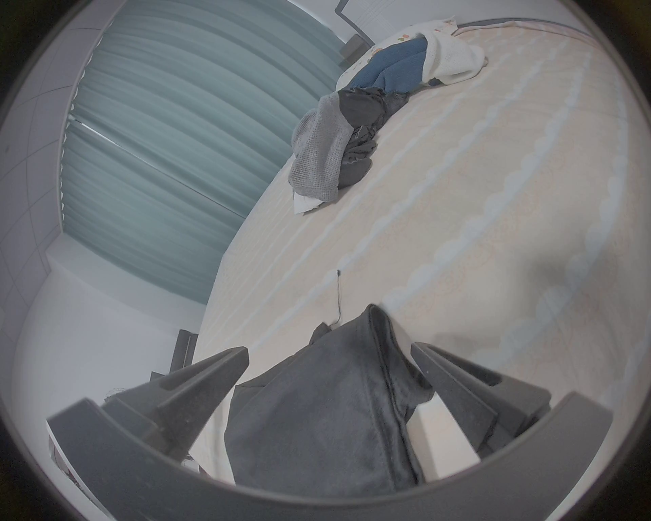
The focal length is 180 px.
How far is pixel (x=475, y=224) from where the picture was taken? Tell me briefly.
11 centimetres, roughly.

Report the depth value at pixel (x=474, y=174). Tell me briefly.
I'd estimate 12 centimetres.

Pixel (x=242, y=387) and pixel (x=207, y=148): which one is nearer to the camera? Tell me briefly.
Going with pixel (x=242, y=387).

Is pixel (x=238, y=202) farther from the camera than pixel (x=368, y=195)? Return a boolean.
true

